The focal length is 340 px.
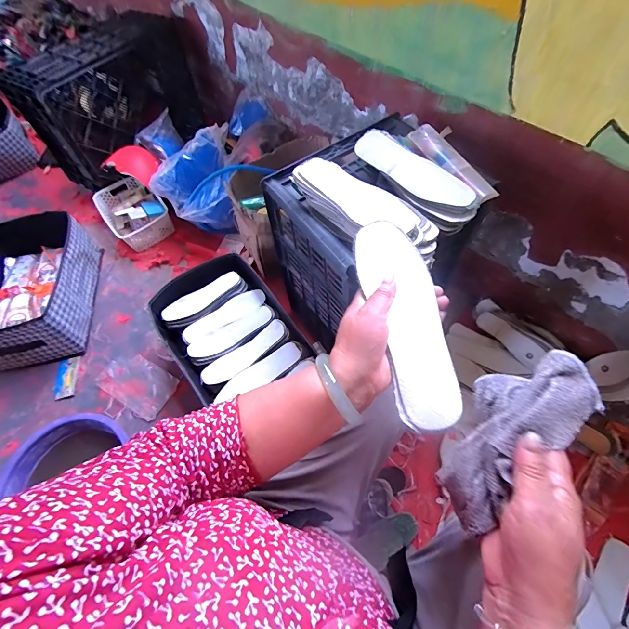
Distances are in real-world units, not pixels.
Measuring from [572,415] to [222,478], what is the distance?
30.4 centimetres

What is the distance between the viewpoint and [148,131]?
47.07 inches

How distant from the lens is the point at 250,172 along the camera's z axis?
0.966 m

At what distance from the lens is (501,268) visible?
892mm

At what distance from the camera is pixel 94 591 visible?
18.3cm

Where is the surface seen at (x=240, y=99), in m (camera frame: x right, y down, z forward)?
(-0.264, -0.763, 1.201)

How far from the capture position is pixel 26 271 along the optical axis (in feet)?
3.779

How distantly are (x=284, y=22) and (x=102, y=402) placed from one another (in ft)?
3.782

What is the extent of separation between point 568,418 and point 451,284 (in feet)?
2.389

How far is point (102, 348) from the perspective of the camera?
3.374 ft

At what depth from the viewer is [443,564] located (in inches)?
15.35

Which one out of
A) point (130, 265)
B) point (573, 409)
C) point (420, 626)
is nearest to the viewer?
point (573, 409)

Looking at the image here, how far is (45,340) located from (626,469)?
4.886 ft

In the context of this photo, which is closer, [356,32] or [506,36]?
[506,36]

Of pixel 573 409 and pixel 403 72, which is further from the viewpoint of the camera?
pixel 403 72

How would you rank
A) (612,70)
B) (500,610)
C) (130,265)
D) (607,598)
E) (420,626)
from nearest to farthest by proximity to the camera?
(500,610) < (420,626) < (612,70) < (607,598) < (130,265)

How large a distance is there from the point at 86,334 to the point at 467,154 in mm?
1148

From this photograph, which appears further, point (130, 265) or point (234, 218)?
point (130, 265)

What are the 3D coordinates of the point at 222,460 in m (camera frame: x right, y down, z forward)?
(-0.084, 0.133, 0.309)

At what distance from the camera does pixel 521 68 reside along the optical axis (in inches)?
22.72

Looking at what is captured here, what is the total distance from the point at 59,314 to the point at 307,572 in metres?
0.982

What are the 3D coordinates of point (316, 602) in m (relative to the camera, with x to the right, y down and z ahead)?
(0.001, 0.208, 0.245)

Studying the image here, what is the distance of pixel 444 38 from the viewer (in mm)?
634
